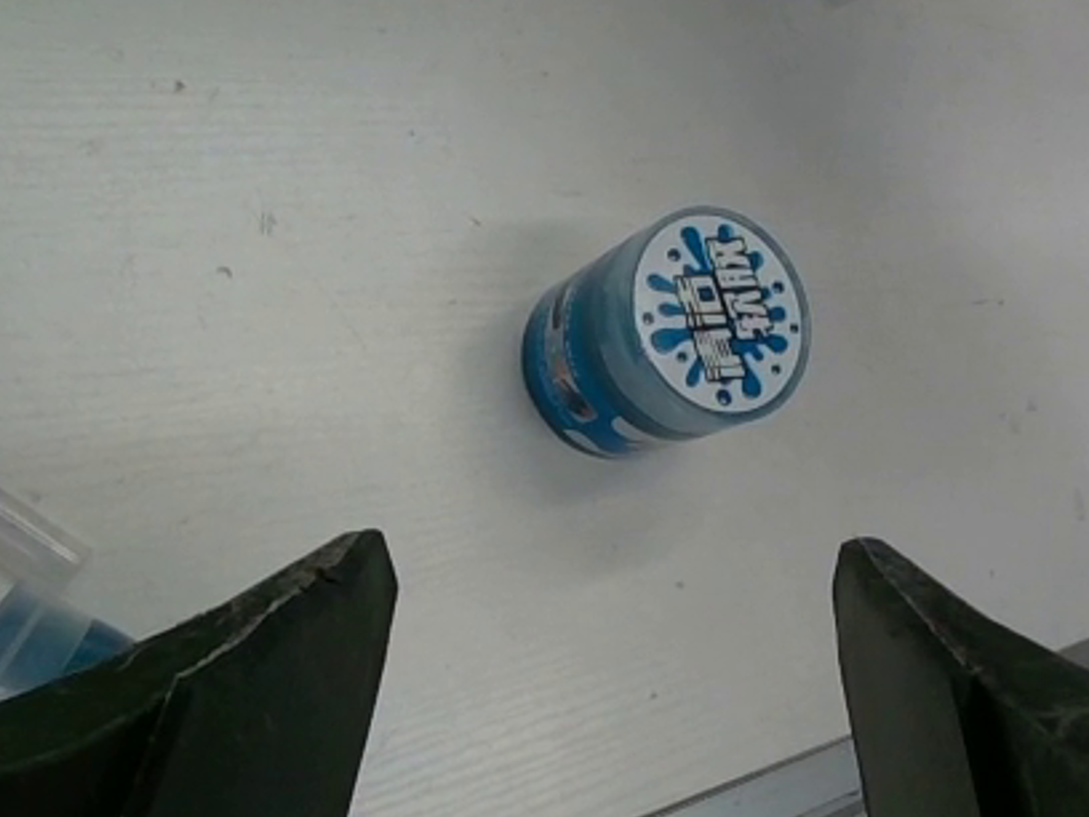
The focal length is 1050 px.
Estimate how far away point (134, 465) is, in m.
0.279
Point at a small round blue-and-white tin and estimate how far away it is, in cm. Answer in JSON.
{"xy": [676, 337], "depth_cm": 29.1}
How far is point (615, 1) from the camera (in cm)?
38.5
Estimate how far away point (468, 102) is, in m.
0.348
